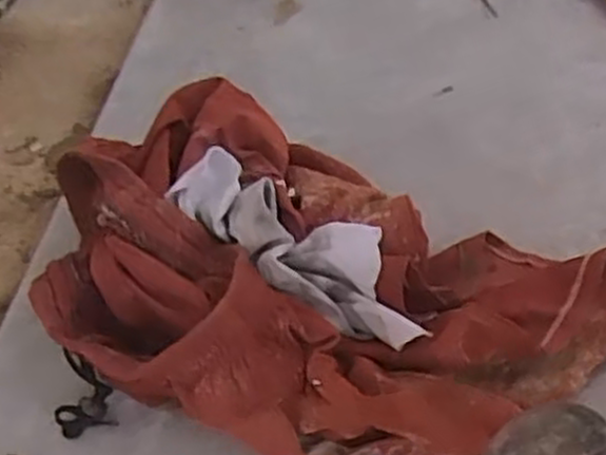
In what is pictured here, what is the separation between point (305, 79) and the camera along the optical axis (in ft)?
2.816

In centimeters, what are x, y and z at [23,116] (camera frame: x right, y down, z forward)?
(-29.0, -11.4, 94.1)

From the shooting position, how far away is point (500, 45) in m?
0.863

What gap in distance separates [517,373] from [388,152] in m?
0.264

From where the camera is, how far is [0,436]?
600 mm

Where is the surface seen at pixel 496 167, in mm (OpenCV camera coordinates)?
(174, -53, 741)

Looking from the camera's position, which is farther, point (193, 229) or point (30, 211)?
point (30, 211)

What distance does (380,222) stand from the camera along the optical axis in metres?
0.595

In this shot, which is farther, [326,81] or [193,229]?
[326,81]

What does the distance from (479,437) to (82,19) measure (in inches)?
30.48

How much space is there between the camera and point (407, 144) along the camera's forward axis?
76.3cm

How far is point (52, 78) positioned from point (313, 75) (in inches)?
12.22

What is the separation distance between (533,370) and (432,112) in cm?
31.8

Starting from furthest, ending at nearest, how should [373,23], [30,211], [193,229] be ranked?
[373,23] → [30,211] → [193,229]

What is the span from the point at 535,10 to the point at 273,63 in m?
0.284

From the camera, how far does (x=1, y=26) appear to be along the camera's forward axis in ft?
3.437

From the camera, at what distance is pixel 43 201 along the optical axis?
851 mm

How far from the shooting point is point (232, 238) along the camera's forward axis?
60.1 centimetres

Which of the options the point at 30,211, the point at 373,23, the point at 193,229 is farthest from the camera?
the point at 373,23

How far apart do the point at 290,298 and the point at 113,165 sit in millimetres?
168

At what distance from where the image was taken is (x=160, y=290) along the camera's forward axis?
583 millimetres

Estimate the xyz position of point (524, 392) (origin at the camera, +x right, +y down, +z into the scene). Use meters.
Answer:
(0.151, 0.111, 0.552)

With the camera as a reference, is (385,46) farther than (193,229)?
Yes
